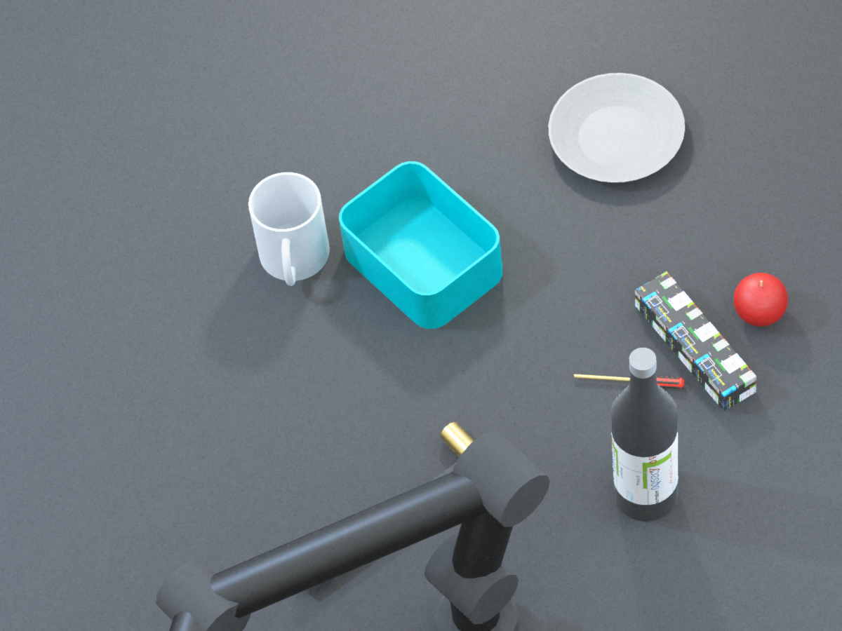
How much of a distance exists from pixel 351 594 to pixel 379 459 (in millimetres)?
185

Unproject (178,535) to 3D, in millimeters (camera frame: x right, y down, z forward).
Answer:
(-291, 265, 3628)

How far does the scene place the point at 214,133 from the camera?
3.956 metres

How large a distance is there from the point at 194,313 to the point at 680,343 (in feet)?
2.014

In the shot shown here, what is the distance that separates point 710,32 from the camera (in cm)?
398.6

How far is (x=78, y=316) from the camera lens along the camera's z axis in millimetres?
3813

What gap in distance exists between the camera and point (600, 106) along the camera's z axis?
12.880 feet

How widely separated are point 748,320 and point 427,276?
409 millimetres

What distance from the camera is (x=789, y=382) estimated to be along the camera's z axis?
144.94 inches

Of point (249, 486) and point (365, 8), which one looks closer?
point (249, 486)

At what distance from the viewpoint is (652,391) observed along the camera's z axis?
3.396 m

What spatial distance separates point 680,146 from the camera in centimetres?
385.8

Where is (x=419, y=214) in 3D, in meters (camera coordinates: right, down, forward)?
(-0.001, -0.128, 3.856)

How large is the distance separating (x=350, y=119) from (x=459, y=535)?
0.777m

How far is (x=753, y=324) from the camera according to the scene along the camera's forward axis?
145.98 inches

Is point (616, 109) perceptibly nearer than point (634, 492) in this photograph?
No

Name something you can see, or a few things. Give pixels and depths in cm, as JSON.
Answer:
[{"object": "screwdriver", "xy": [660, 380], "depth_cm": 368.2}, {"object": "mug", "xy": [289, 226], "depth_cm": 386.0}]
